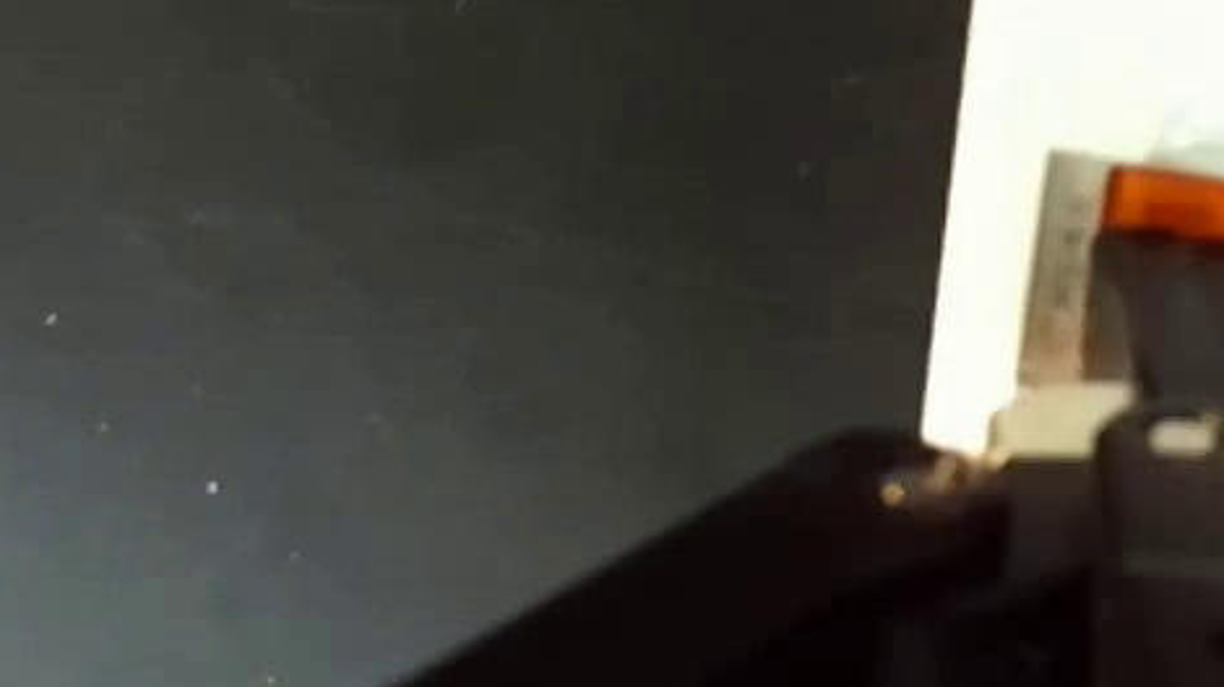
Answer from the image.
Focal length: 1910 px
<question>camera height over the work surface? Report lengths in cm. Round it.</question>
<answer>19</answer>
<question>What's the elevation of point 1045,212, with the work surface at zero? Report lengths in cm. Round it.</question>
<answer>3</answer>
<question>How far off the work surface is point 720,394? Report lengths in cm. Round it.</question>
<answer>0</answer>
